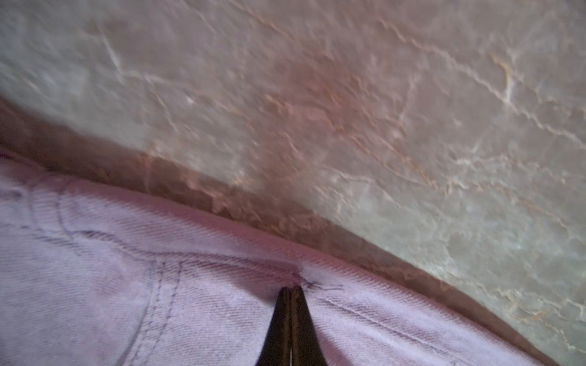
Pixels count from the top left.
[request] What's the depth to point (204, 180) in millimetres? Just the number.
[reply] 87
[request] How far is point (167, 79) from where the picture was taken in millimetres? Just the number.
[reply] 78
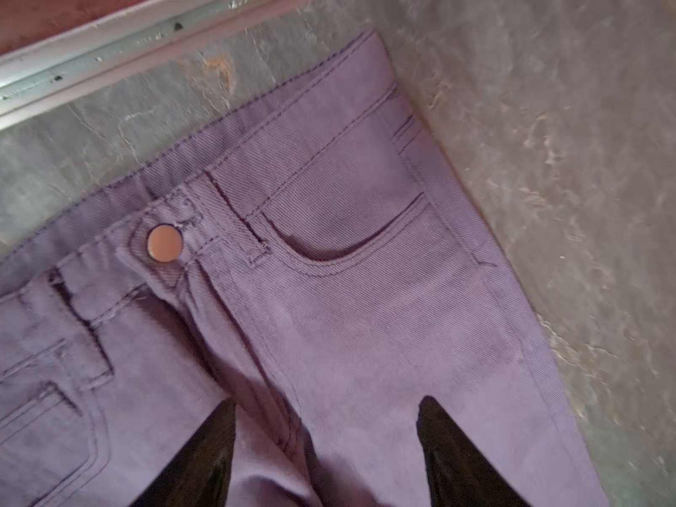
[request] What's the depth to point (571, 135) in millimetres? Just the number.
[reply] 236
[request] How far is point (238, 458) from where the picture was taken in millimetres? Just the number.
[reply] 148
